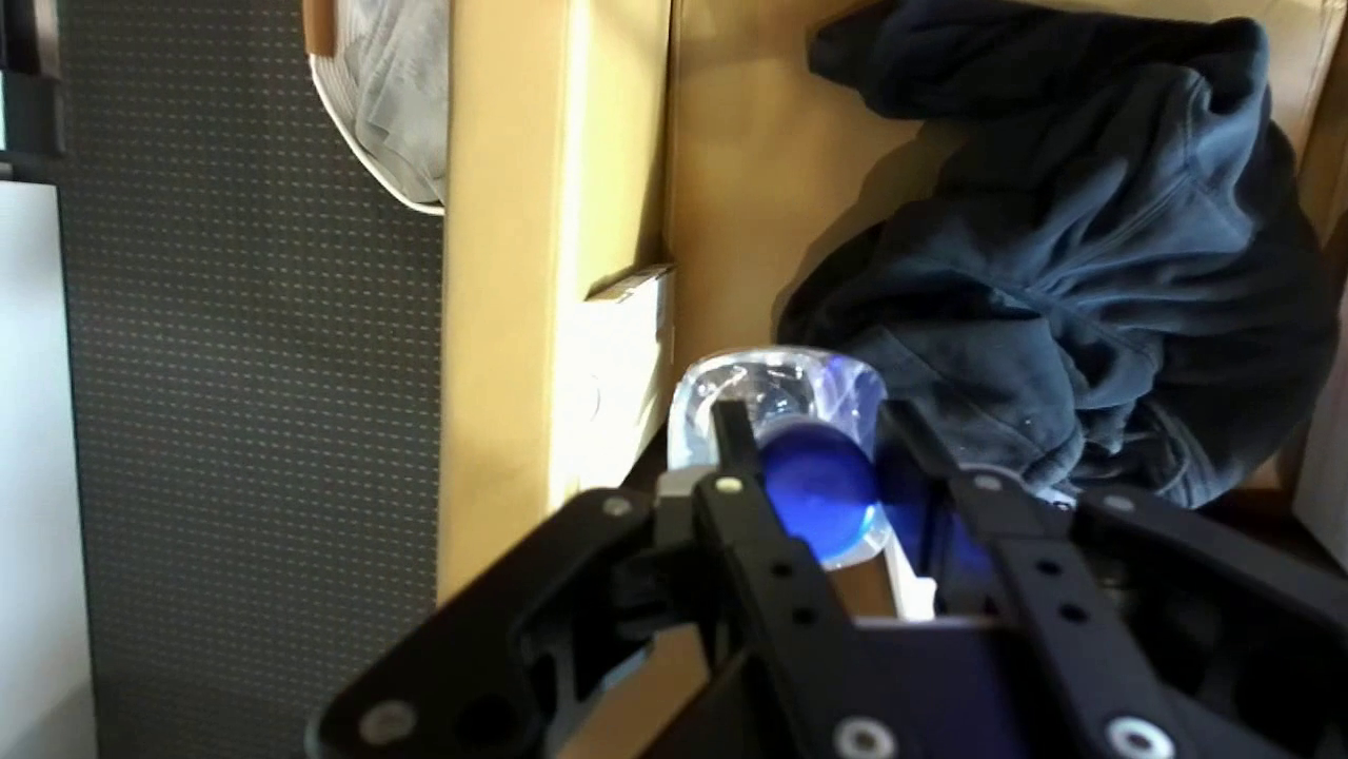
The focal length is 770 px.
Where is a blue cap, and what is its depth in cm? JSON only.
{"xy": [821, 486], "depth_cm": 16.8}
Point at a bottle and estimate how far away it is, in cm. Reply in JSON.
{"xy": [816, 430], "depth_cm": 17.7}
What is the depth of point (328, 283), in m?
1.36
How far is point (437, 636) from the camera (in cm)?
9.2
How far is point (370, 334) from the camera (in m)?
1.37
